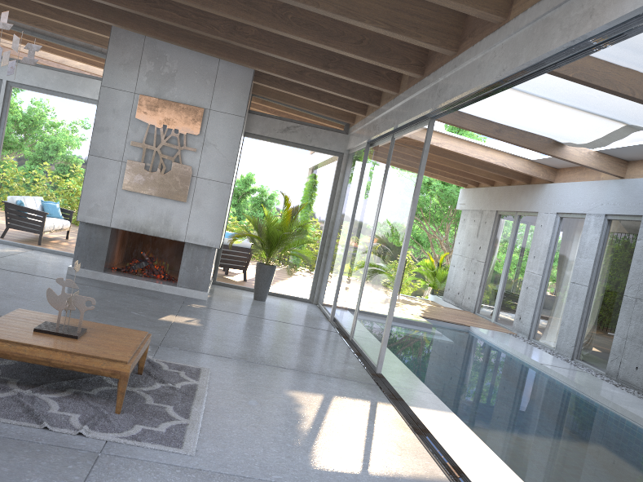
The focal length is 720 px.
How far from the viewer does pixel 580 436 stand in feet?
22.8

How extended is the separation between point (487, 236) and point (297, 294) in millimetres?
6373

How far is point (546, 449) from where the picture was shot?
6.19 metres

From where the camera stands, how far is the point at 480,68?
5.72 m

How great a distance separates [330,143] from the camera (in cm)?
1257

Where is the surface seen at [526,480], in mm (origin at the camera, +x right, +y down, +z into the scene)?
(1479, 1726, 5188)

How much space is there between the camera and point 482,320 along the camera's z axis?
15669mm

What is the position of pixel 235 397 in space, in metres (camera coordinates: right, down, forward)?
(-0.66, 1.21, 5.55)

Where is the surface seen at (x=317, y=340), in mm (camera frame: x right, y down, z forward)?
(-51, 1236, 8946)

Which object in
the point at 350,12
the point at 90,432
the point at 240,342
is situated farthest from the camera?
the point at 240,342

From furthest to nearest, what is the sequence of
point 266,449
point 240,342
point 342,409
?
point 240,342 > point 342,409 > point 266,449

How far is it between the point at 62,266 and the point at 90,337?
6.28 m

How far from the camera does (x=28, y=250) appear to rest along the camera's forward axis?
38.8ft

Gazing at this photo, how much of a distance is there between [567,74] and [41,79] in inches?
337

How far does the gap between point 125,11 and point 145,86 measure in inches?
41.8

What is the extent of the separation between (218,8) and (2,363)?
409cm

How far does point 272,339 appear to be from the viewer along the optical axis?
8.36 m

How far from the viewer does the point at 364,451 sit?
4876mm

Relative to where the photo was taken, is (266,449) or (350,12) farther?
(350,12)

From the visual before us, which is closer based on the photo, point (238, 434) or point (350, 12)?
point (238, 434)

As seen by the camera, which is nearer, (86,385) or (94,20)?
(86,385)

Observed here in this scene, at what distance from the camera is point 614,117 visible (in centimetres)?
932

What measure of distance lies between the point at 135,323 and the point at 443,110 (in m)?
3.85
